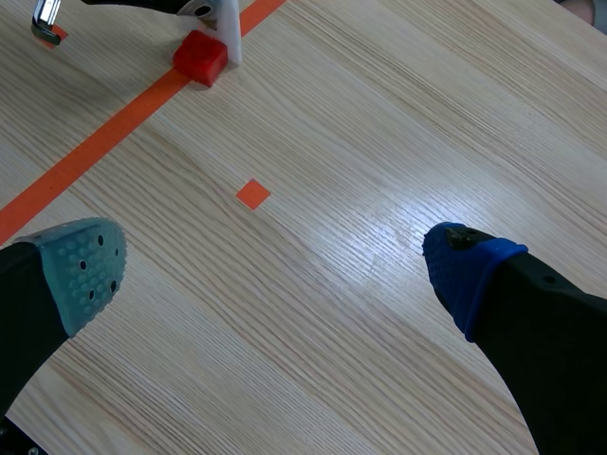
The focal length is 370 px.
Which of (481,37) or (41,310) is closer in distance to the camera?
(41,310)

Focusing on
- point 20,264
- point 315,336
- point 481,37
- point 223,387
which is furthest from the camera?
point 481,37

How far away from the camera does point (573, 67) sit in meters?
0.395

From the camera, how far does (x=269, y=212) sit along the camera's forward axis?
293mm

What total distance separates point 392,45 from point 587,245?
0.263 meters

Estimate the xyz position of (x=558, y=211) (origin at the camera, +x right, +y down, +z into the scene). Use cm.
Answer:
(23.0, -1.2, 33.9)

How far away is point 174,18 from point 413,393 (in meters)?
0.374

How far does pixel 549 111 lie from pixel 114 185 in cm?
41.2

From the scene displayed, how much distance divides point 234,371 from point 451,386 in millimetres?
162

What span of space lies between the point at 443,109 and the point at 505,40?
0.416 ft

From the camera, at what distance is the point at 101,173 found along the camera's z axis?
27.9 cm

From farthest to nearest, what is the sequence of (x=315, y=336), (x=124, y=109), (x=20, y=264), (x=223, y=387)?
(x=124, y=109) → (x=315, y=336) → (x=223, y=387) → (x=20, y=264)

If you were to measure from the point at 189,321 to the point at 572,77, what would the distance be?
0.450 metres

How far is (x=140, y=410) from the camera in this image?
238 mm

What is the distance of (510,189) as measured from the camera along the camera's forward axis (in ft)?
1.107

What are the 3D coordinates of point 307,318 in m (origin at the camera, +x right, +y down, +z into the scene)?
(-0.001, 0.068, 0.274)

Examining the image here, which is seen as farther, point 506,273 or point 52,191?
point 52,191

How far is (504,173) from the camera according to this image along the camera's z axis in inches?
13.44

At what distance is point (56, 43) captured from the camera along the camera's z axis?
0.303m

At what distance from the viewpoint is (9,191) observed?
0.263 meters

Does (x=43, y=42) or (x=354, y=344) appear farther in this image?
(x=43, y=42)

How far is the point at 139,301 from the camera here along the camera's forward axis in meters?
0.257

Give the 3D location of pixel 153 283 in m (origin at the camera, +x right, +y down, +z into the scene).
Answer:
(-0.111, 0.042, 0.262)
